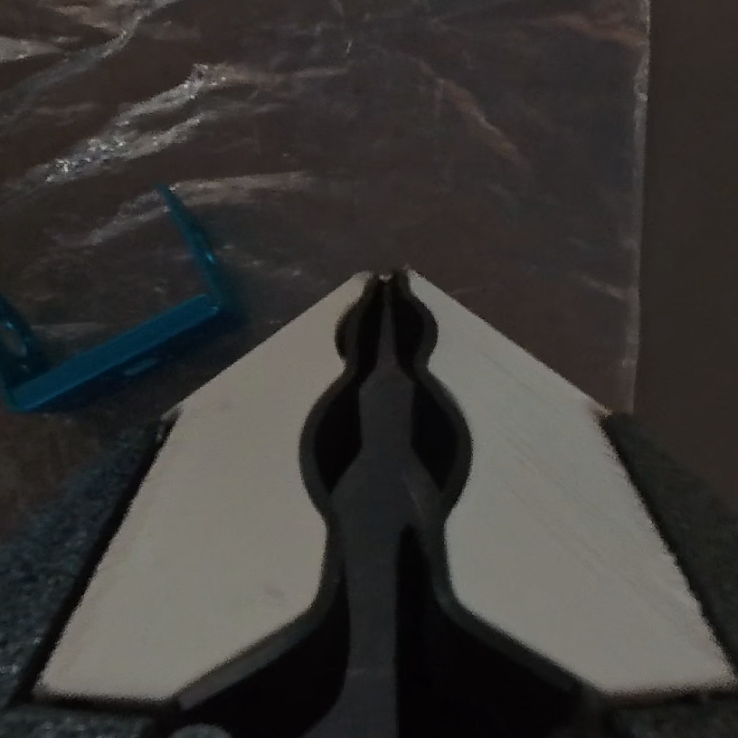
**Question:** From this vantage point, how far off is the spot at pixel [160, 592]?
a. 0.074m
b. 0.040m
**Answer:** a.

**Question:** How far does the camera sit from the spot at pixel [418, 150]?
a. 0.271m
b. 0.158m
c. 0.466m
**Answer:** b.

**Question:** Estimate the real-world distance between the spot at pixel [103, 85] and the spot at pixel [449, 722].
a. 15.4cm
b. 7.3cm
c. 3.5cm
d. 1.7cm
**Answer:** a.

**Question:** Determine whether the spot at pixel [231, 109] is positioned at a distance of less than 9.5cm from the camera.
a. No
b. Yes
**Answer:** a.

